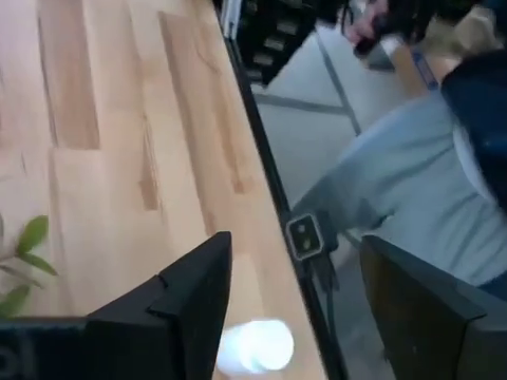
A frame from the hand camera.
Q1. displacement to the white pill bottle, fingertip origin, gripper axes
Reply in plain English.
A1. That's 2.0 cm to the left, 14.0 cm down and 10.8 cm forward.

